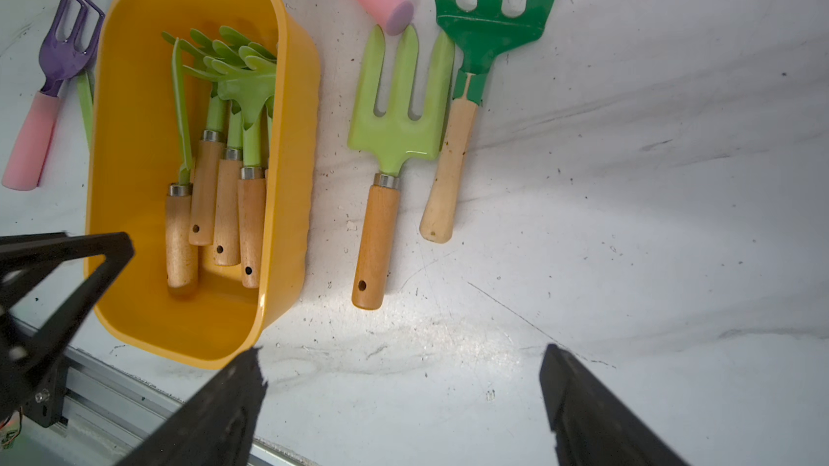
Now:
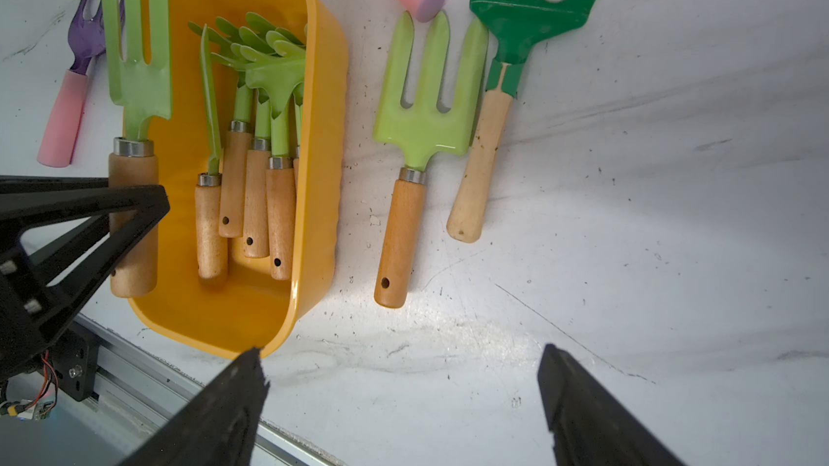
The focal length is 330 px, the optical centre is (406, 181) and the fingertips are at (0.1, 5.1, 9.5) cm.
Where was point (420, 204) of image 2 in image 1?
[394, 208]
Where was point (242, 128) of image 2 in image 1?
[214, 137]
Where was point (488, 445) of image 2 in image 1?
[465, 439]
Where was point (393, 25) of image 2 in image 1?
[365, 38]
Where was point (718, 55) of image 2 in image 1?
[657, 64]
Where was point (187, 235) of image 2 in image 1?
[156, 244]
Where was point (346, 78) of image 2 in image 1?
[317, 91]
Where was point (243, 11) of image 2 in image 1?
[218, 23]
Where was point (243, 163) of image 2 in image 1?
[215, 172]
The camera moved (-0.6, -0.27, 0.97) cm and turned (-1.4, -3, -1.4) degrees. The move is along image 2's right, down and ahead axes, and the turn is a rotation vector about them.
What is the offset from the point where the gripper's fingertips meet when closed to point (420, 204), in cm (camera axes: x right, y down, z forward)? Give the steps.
In image 1: (394, 208)
Lens distortion: small
Corrected for the turn = (394, 208) rotated by (1.4, 3, 1.4) degrees = (411, 200)
Shift in x = 411 - 420 = -9 px, too small to triangulate
Depth by eye ~ 22.1 cm
Right of the camera ~ 1.0 cm
Down from the camera ~ 1.4 cm
Offset = (right, down, depth) - fingertips = (1.0, 1.4, 22.1) - (0.1, 5.1, 9.5) = (0.9, -3.7, 12.6) cm
Between the fingers? no
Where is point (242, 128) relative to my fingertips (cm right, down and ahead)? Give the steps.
In image 1: (214, 137)
Lens distortion: small
Corrected for the turn = (214, 137) rotated by (1.4, 3, 1.4) degrees = (237, 126)
Shift in x = 237 - 242 = -5 px, too small to triangulate
Depth by eye ~ 26.4 cm
Right of the camera ~ -13.1 cm
Down from the camera ~ -4.0 cm
Offset = (right, down, depth) - fingertips = (-13.1, -4.0, 26.4) - (0.1, 5.1, 9.5) = (-13.2, -9.1, 16.9) cm
Between the fingers? no
